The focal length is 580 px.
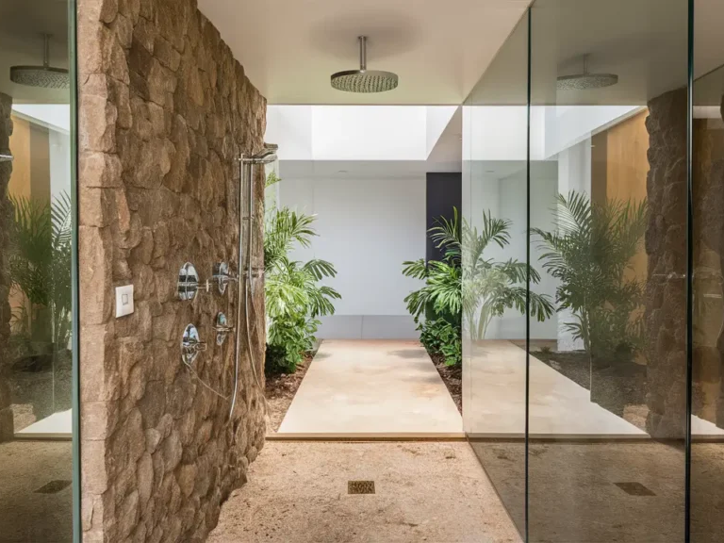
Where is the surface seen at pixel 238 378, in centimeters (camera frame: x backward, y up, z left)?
(-300, -55, 64)

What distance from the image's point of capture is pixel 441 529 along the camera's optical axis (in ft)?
8.49

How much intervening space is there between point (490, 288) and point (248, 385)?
1454mm

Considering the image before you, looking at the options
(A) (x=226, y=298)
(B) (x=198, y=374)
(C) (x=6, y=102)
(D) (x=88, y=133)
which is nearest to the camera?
(C) (x=6, y=102)

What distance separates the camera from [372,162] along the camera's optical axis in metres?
6.23

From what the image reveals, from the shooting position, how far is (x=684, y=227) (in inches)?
48.6

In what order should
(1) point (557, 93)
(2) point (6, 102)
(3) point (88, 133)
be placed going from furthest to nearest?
(1) point (557, 93) > (3) point (88, 133) > (2) point (6, 102)

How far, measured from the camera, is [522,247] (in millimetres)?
2529

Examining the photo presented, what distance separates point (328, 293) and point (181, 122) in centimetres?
372

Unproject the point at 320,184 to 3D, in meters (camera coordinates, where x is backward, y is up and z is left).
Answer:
(-6.52, 0.98, 0.46)

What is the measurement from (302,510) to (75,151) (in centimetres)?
195

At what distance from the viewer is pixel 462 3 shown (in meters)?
2.36

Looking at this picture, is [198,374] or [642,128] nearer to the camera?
[642,128]

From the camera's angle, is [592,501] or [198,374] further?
[198,374]

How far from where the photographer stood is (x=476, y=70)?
10.5 feet

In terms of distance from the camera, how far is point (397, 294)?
683cm

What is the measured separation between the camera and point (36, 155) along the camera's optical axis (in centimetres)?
144

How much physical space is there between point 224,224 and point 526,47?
5.25 ft

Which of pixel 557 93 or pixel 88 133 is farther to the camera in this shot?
pixel 557 93

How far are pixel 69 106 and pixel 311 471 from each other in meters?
2.36

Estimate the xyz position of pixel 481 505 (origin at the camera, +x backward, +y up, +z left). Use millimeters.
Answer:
(-2818, -1138, -579)

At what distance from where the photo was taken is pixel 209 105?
2.58m

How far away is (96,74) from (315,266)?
4150mm
